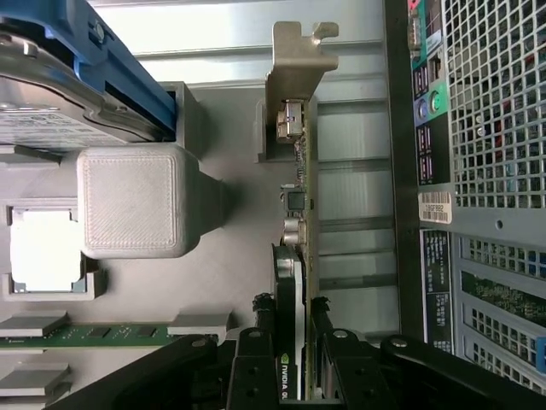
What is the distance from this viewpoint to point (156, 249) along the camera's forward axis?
83mm

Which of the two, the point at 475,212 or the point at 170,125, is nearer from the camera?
the point at 475,212

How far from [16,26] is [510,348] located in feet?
0.745

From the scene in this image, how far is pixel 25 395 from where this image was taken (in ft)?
0.660

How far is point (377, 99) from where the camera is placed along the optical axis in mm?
227

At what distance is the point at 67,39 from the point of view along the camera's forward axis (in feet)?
0.266

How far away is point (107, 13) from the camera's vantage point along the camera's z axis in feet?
0.739

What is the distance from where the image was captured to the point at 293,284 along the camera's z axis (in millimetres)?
141

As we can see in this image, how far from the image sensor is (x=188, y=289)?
0.738 feet

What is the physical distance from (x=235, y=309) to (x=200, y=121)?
12.6cm

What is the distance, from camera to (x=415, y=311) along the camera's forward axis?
21.6 cm

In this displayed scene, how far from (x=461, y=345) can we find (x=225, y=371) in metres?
0.176

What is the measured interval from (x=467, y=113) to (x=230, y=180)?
140 mm

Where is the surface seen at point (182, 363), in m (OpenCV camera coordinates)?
(-0.024, 0.042, 0.090)

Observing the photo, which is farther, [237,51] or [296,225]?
[237,51]

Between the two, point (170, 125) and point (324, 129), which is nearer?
point (170, 125)

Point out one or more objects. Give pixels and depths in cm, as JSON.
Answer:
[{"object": "gpu", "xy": [301, 213], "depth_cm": 15.5}, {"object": "memory stick", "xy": [86, 334], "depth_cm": 20.9}, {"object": "case wall", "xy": [478, 170], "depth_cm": 15.3}]

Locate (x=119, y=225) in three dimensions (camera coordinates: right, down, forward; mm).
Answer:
(-38, 4, 82)
